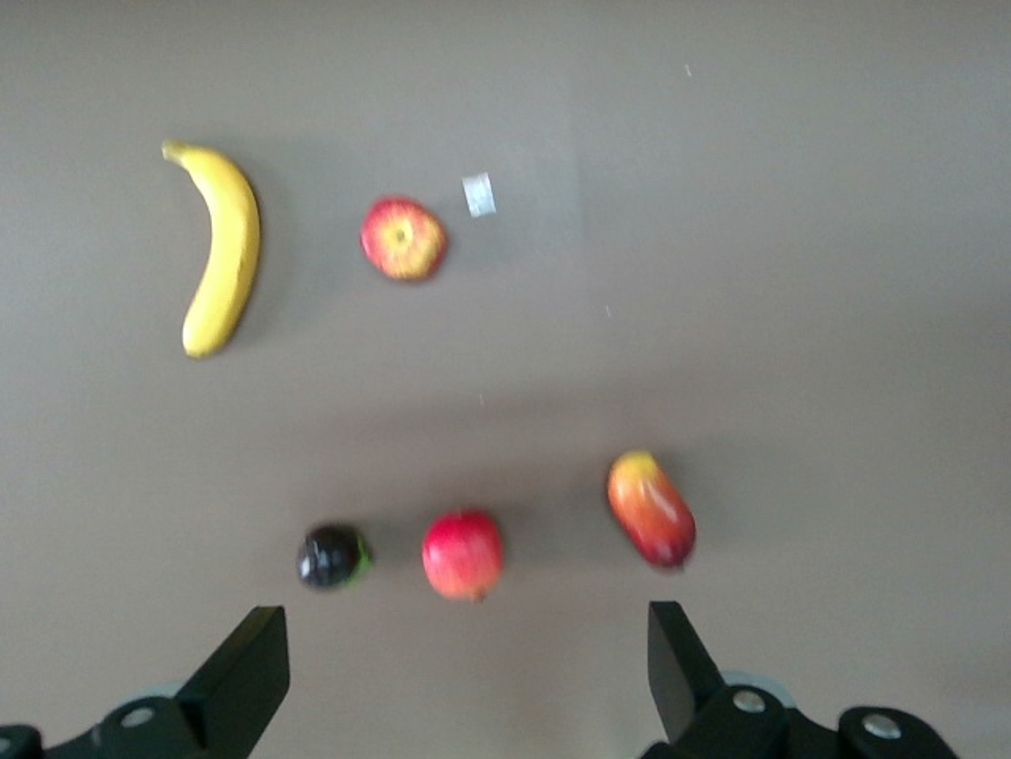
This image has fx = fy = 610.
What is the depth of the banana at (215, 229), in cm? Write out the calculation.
Real span ≈ 17.2 cm
Endpoints: (207, 148), (227, 342)
Span in the image = √((227 - 207)² + (342 - 148)²) = 195 px
Distance from the camera = focal length · real span / span in the image = 610 · 17.2 / 195 = 53.8 cm
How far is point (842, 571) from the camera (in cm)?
63.0
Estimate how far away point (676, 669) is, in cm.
12.3
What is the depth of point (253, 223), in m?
0.549
